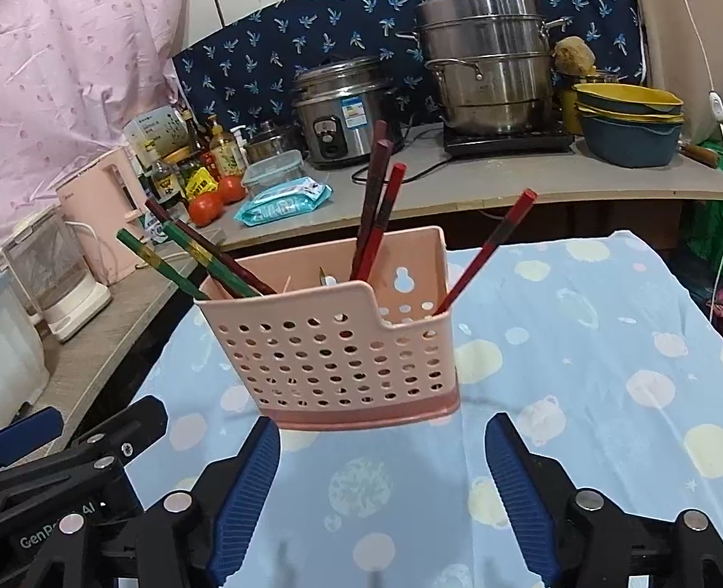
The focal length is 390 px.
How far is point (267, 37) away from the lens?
99.5 centimetres

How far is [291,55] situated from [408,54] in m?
0.349

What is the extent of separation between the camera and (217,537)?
0.064 metres

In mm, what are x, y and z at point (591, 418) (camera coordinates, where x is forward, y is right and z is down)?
(266, 185, 98)

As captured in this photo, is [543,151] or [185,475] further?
[543,151]

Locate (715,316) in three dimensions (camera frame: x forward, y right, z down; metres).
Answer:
(0.622, 0.806, 0.031)

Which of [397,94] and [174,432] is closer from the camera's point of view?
[174,432]

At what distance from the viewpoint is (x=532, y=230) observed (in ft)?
2.363

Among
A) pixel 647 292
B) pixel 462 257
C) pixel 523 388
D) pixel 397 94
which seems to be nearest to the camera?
pixel 523 388

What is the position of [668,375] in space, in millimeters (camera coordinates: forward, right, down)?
(269, 277, 68)

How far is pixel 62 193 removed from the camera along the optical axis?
0.586m

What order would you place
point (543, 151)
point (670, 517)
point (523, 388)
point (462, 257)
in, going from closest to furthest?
point (670, 517), point (523, 388), point (462, 257), point (543, 151)

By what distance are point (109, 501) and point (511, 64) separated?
0.842 m

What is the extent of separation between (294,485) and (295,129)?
1042 millimetres

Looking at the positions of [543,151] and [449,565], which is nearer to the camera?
[449,565]

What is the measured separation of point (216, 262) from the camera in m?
0.243

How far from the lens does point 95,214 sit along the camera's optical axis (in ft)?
2.057

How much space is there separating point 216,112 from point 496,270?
115.7 centimetres

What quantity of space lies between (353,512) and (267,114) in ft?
4.062

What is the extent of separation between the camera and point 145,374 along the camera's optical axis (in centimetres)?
52.4

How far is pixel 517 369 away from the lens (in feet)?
1.088

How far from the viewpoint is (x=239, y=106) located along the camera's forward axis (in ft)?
3.840

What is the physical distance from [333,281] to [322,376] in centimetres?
7.8
